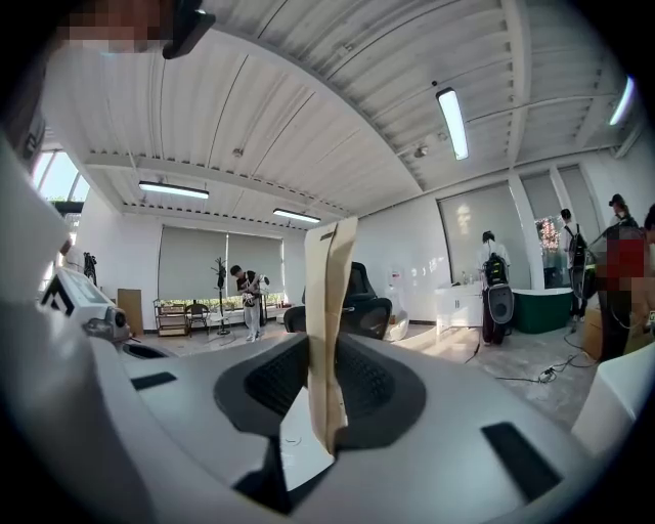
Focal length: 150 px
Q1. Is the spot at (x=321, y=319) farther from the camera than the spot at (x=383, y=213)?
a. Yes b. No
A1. b

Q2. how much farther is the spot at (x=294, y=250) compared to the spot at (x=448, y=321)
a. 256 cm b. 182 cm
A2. a

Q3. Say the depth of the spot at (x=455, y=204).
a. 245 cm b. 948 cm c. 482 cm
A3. a

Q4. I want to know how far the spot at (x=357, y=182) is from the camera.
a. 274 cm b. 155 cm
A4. a

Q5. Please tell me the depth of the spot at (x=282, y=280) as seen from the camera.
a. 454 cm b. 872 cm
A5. a

